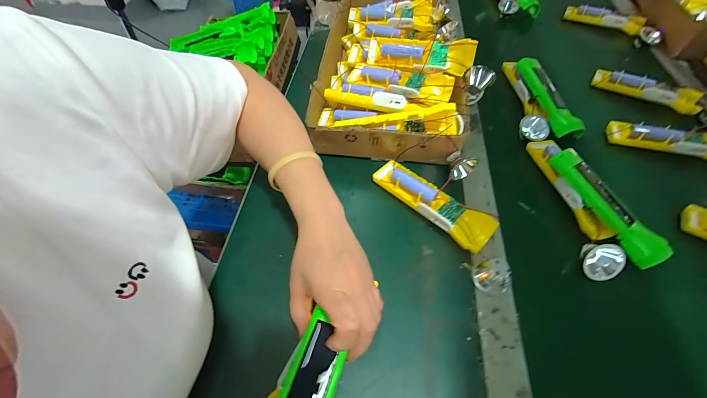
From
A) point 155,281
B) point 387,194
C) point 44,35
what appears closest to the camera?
point 44,35

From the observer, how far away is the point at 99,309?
0.192 metres

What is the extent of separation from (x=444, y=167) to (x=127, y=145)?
37.3 cm

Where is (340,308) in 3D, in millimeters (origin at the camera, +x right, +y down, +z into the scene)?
(-10, 88, 242)

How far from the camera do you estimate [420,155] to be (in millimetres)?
432

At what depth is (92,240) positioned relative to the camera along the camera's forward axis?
189mm

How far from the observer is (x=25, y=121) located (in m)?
0.161

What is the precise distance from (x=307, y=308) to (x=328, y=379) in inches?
2.46

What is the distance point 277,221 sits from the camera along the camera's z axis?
0.389 m

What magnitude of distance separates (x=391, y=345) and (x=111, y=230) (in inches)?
10.28

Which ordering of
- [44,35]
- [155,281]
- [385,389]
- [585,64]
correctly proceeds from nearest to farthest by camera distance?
[44,35] → [155,281] → [385,389] → [585,64]

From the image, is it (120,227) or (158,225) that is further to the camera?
(158,225)

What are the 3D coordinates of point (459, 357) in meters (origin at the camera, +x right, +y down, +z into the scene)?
(0.106, 0.158, 0.301)

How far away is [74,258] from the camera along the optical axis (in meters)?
0.181

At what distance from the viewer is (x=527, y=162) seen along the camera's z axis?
19.02 inches

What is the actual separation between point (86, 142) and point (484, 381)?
1.223 ft

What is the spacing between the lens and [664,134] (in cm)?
46.0

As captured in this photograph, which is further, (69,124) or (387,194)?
(387,194)

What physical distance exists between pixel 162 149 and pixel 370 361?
26.8 centimetres

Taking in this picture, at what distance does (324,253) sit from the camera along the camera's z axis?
0.899 ft

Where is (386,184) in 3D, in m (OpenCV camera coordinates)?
(0.044, -0.020, 0.409)

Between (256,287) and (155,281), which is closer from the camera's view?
(155,281)

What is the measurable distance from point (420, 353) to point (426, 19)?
1.866ft
